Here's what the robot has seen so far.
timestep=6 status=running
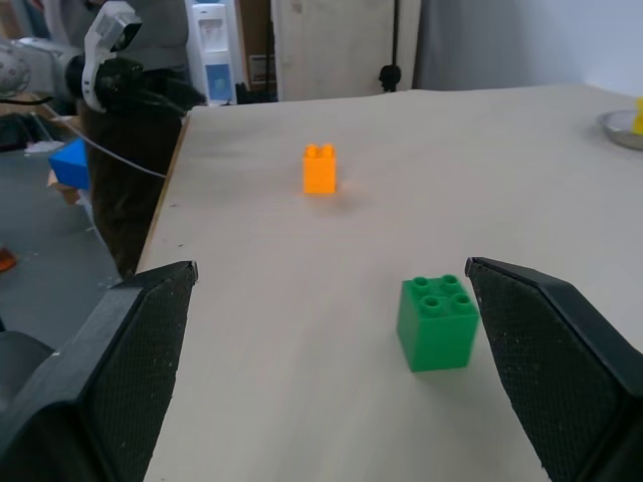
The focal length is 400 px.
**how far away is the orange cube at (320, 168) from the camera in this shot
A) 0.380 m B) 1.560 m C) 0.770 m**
A

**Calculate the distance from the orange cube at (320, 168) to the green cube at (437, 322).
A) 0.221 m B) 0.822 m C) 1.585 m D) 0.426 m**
A

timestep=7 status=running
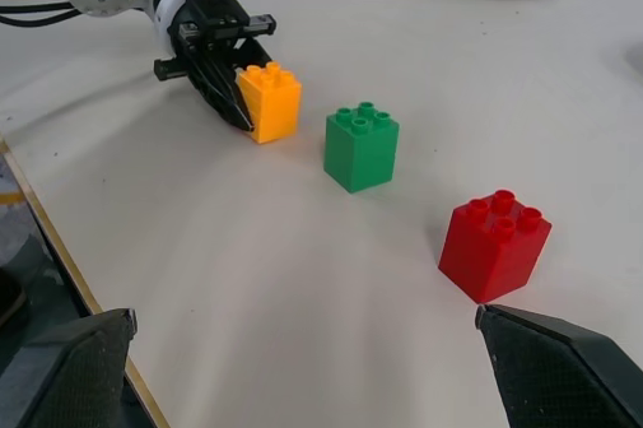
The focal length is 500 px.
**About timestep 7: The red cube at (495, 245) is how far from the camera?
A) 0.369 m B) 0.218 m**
B

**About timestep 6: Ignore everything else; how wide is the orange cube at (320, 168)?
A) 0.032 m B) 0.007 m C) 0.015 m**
A

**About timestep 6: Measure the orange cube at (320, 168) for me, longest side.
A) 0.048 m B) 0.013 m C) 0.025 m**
A

